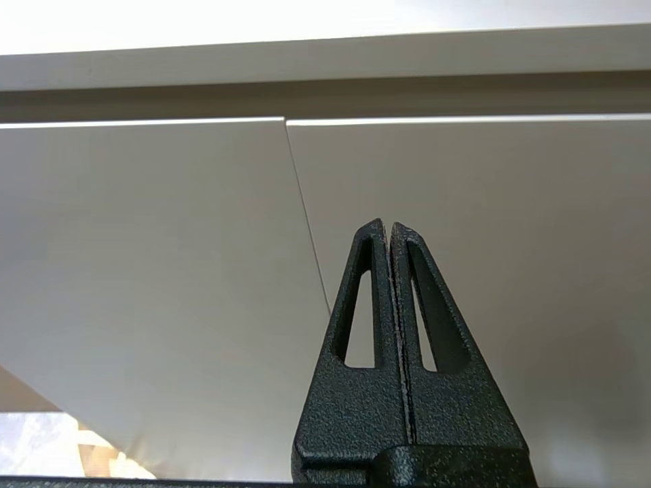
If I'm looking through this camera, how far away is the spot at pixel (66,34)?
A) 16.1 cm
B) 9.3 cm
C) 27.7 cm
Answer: C) 27.7 cm
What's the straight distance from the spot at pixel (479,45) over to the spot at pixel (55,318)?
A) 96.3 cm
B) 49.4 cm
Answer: B) 49.4 cm
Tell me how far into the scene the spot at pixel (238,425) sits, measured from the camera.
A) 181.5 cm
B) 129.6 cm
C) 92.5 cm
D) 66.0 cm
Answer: D) 66.0 cm
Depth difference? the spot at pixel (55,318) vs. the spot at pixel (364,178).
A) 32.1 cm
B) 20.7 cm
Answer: B) 20.7 cm
